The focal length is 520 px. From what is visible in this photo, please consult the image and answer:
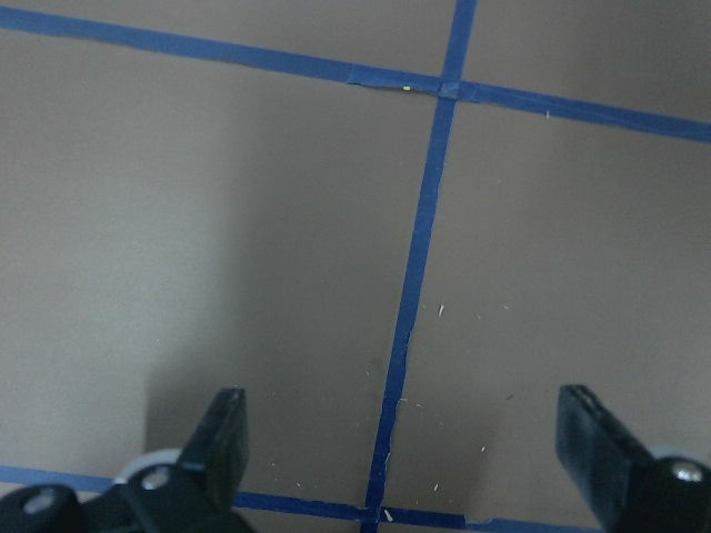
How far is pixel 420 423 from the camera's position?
29.3 cm

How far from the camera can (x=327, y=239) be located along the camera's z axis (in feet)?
0.90

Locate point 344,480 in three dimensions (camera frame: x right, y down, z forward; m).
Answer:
(-0.011, 0.123, 0.296)

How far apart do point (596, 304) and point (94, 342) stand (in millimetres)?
272

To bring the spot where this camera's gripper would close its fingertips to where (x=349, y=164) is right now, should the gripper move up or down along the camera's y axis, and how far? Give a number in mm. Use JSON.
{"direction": "up", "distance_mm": 90}

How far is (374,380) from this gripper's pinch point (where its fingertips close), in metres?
0.13

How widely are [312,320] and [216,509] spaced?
0.643ft

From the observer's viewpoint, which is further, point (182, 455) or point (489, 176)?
point (489, 176)

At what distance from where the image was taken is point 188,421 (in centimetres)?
28.7

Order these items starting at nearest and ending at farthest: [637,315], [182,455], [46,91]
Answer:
1. [182,455]
2. [46,91]
3. [637,315]

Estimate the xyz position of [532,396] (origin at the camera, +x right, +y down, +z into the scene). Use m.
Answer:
(0.095, 0.074, 0.293)

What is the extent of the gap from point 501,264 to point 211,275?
0.15 meters

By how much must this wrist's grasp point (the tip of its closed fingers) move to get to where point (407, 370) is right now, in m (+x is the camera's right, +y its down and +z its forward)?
(0.012, 0.020, 0.128)

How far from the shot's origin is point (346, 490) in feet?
0.98

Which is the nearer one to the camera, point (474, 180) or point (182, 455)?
point (182, 455)

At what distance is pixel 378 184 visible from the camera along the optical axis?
270 millimetres

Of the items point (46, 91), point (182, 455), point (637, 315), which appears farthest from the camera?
point (637, 315)

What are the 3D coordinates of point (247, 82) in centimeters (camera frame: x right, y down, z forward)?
(-5.9, -9.1, 25.9)

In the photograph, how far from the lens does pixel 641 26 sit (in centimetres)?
26.2

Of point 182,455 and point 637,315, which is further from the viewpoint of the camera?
point 637,315

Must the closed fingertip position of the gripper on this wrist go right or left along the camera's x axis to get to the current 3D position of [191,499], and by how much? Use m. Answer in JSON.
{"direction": "left", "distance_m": 0.042}

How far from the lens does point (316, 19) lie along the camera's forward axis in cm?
25.6

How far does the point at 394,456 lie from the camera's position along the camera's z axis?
0.970ft

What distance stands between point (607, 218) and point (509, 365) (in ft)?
0.31

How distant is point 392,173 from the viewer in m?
0.27

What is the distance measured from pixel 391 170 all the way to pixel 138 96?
0.13m

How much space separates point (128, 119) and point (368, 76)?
122mm
